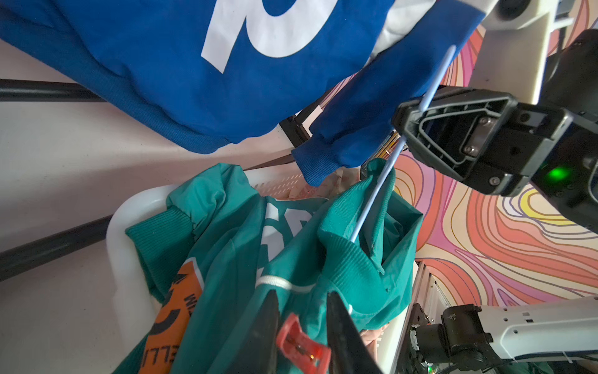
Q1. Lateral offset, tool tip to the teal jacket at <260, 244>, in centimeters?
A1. Close to 3.0 centimeters to the left.

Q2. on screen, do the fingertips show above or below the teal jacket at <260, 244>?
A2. In the image, the fingertips are below the teal jacket at <260, 244>.

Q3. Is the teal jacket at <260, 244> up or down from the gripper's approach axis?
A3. Move the gripper down.

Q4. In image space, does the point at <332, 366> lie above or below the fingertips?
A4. The point at <332, 366> appears below the fingertips in the frame.

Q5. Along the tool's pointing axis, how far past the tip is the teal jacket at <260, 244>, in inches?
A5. Roughly 2.4 inches ahead of the tips.

